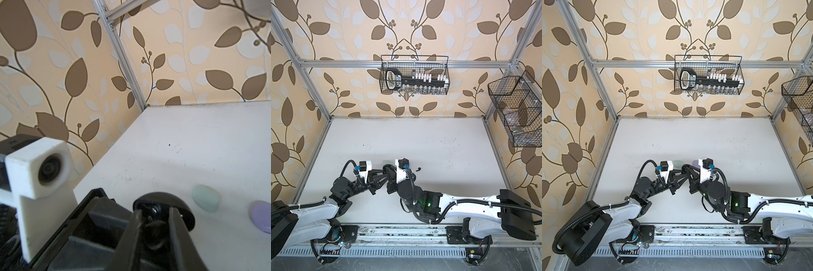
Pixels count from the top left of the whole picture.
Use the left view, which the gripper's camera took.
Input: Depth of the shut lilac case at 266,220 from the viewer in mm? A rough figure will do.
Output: 240 mm.
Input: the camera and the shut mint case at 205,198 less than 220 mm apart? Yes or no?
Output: No.
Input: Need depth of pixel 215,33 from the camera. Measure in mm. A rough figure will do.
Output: 473 mm.
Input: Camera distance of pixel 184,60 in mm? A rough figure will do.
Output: 595 mm.
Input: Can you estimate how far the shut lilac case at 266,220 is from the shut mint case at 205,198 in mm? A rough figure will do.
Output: 106 mm.
